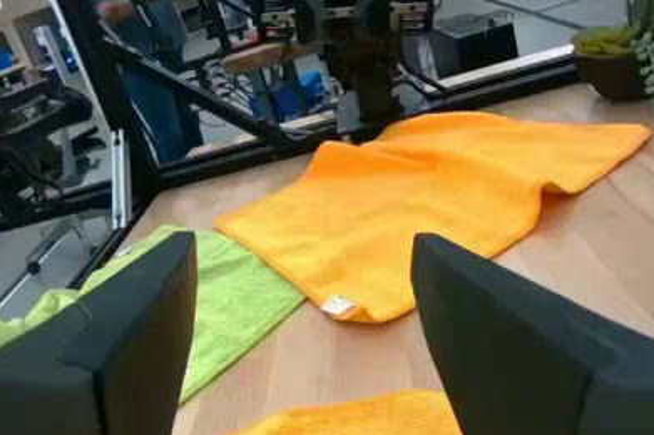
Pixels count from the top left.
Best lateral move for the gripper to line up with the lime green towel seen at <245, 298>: left.
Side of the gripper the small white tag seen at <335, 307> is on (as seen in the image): right
